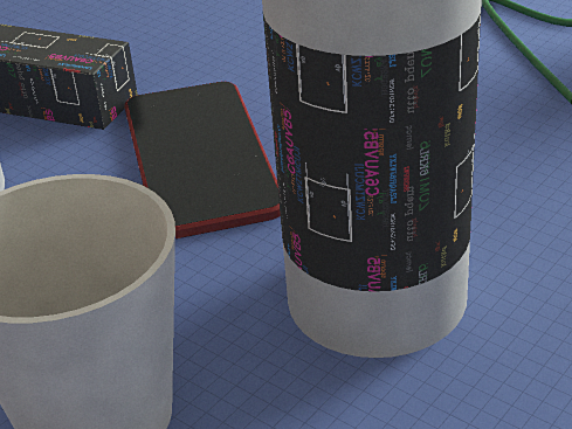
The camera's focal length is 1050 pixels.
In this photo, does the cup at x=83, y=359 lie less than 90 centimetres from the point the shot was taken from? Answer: Yes
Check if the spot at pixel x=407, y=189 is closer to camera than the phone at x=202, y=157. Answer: Yes
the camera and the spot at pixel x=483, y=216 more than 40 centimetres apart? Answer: Yes
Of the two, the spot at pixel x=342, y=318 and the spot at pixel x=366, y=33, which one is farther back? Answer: The spot at pixel x=342, y=318
